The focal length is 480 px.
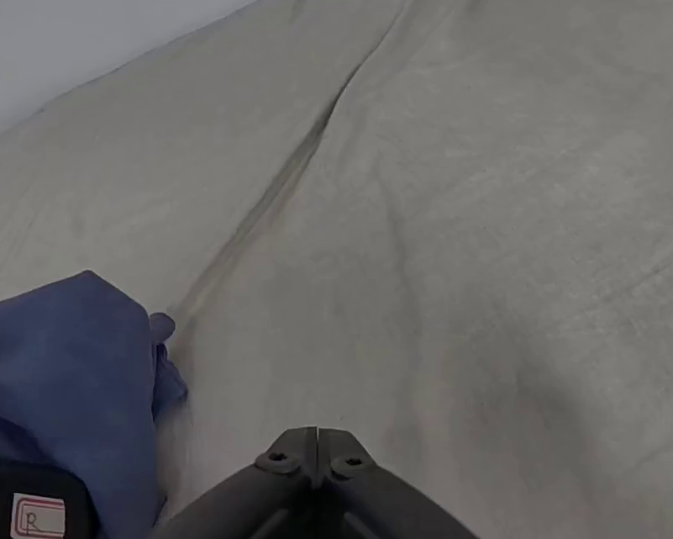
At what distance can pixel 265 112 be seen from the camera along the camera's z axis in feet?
1.401

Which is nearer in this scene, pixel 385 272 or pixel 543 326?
pixel 543 326

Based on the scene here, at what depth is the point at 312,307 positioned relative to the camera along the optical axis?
0.244m

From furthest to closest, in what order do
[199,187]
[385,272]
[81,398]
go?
1. [199,187]
2. [385,272]
3. [81,398]

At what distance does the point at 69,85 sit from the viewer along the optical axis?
1.066 metres

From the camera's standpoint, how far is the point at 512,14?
389 mm

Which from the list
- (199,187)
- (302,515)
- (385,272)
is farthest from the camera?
(199,187)

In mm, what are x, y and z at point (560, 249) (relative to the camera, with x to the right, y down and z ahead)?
(107, -8, 212)

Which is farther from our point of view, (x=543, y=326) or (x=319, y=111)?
(x=319, y=111)

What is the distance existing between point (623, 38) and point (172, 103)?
509 mm

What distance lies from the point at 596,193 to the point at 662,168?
44 millimetres

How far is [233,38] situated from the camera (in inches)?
27.94

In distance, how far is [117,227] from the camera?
377mm

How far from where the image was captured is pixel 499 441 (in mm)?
165

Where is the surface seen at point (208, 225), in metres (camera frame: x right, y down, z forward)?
(-0.090, -0.030, 0.329)

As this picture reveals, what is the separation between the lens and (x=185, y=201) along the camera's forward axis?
1.196ft

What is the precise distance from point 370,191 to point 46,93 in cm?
118.7

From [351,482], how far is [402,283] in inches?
6.12

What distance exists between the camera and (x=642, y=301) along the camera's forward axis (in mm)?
178

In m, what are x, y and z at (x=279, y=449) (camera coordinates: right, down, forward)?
(-0.012, 0.040, 0.100)

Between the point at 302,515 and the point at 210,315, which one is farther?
the point at 210,315

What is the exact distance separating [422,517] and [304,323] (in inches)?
6.59

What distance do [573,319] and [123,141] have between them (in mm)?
523
